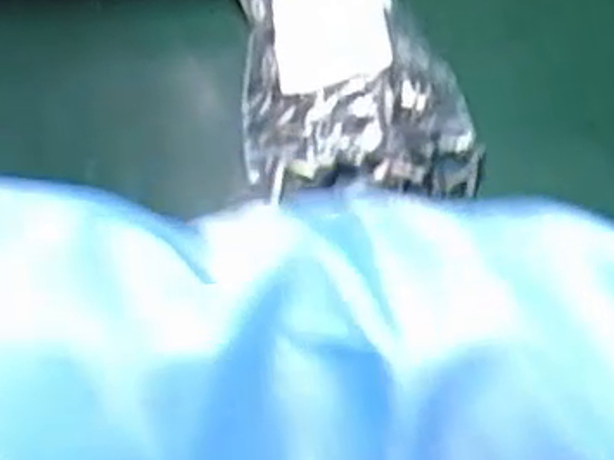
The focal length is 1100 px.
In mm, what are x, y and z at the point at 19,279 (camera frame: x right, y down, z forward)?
(-60, 10, 257)

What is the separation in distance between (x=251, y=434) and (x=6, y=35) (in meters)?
0.36

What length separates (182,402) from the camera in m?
0.26

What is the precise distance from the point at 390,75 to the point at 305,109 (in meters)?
0.04

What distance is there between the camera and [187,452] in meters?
0.27

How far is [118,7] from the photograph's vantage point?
0.56 metres

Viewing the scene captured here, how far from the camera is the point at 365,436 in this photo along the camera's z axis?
27.4 centimetres

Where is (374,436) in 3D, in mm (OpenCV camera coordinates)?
(17, 50, 274)

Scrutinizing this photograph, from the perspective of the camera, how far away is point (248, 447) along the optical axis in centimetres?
27.1

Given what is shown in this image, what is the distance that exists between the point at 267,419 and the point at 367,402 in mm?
24

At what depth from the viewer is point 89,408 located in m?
0.26

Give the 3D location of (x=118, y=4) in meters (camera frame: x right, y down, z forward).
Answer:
(-0.090, -0.111, 0.557)

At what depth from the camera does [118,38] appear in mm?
569

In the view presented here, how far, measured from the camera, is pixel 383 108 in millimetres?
477

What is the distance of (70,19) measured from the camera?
0.56 meters
